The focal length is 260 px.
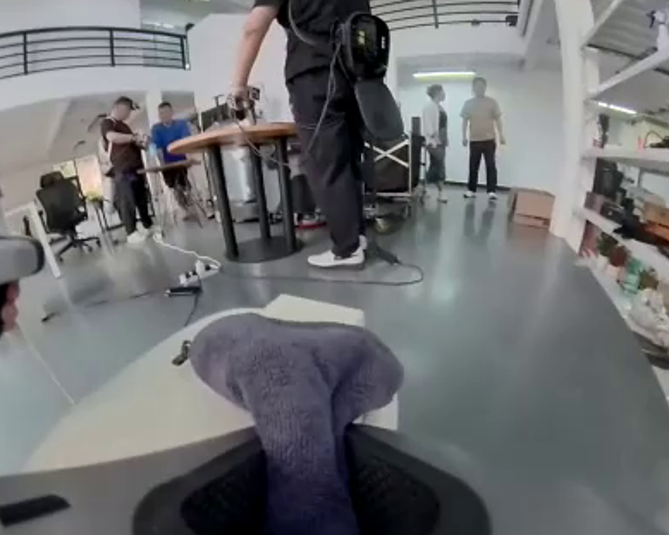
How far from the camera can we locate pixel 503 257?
1.495 metres

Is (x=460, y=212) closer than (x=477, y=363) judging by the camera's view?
No

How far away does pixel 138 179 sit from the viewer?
241.9 cm

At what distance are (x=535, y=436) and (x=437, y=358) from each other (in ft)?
1.157

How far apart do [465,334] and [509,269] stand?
75.1 cm

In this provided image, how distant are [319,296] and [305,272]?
0.918 ft

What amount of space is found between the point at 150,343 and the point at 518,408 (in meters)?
1.226

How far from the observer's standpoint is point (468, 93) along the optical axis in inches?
167.82

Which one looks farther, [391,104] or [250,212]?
[250,212]

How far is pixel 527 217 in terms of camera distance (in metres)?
2.133

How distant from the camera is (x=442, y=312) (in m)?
0.985

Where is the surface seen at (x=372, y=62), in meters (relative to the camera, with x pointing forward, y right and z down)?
(0.943, 0.169, -0.847)

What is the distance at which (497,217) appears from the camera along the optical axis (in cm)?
249.1

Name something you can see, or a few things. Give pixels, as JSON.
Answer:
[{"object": "pale lid", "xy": [129, 401]}, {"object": "cloth", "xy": [296, 379]}]

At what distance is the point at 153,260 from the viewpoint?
1.762 metres

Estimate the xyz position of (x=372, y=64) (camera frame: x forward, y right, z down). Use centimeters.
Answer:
(94.5, 16.8, -84.0)

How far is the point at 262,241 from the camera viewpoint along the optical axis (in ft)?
6.319

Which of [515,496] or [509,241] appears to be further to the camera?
[509,241]
